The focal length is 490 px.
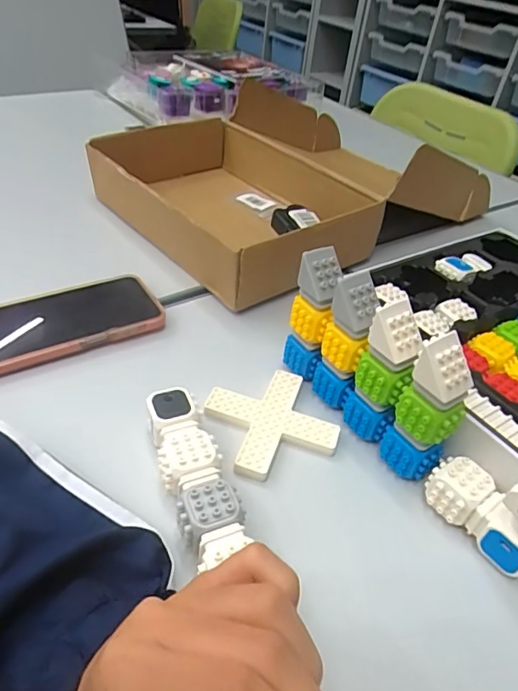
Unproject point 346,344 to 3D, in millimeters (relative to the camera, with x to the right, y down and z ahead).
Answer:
(63, -1, 351)

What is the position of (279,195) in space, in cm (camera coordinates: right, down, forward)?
(2.7, -20.5, 67.1)

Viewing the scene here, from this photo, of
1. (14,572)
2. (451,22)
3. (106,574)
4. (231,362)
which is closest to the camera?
(14,572)

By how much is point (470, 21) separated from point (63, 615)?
208.0 cm

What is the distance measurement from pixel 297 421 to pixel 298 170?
1.236ft

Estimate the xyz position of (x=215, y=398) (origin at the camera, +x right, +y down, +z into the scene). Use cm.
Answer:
(-3.4, 4.2, 38.2)

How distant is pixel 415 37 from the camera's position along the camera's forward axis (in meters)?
1.944

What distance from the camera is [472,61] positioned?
1.810 meters

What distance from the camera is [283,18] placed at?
7.835ft

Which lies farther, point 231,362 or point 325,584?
point 231,362

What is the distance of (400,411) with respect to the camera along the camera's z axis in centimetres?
32.4

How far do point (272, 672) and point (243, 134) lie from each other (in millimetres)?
654

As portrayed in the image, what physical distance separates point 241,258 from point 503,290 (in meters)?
0.269

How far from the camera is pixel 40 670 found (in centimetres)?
20.1

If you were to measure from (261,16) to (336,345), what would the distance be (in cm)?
268.4

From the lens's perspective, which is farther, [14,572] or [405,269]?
[405,269]

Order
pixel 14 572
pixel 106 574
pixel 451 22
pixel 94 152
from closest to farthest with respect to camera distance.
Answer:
1. pixel 14 572
2. pixel 106 574
3. pixel 94 152
4. pixel 451 22

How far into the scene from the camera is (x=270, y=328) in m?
0.479

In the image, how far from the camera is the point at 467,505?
12.12 inches

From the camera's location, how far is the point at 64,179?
951mm

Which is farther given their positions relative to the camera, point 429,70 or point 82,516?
point 429,70

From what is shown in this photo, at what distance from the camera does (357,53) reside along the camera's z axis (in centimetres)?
205.6

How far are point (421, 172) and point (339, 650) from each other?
0.471 metres
